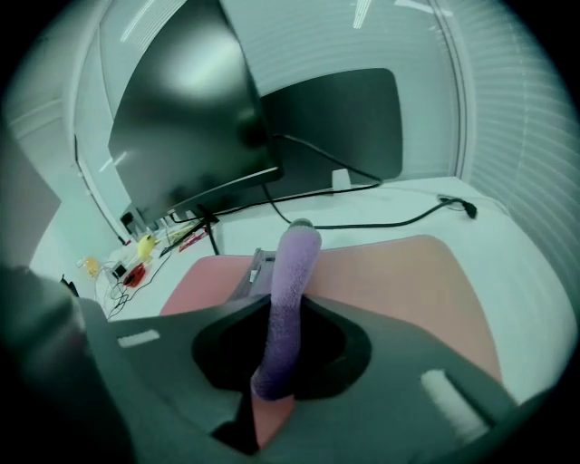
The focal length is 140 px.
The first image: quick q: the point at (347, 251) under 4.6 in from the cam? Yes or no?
no
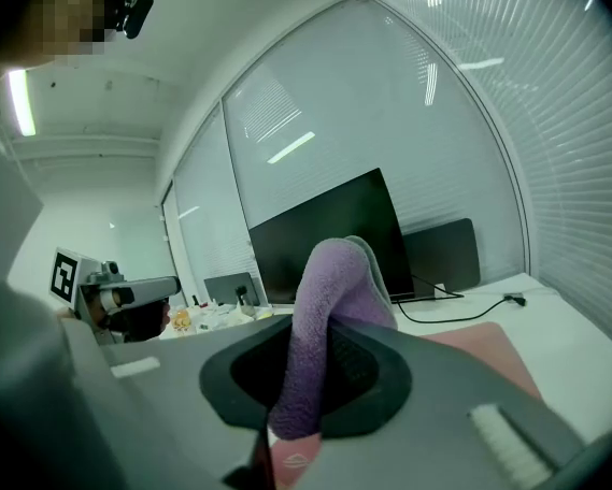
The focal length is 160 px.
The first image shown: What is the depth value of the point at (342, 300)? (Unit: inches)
It's about 5.4 in away.
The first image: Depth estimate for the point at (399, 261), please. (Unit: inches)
The point at (399, 261) sits about 5.7 in away.
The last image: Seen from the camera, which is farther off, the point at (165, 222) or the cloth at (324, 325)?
The point at (165, 222) is more distant.
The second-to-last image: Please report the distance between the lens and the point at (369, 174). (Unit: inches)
The depth is 11.3 in.
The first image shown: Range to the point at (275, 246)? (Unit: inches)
I'd say 9.9 in.
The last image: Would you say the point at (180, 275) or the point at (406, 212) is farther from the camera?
The point at (180, 275), by depth.
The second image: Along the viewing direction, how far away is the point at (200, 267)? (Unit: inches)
63.8 in or so.
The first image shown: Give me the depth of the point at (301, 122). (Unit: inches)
It's about 10.0 in away.
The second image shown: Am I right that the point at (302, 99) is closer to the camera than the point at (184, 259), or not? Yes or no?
yes
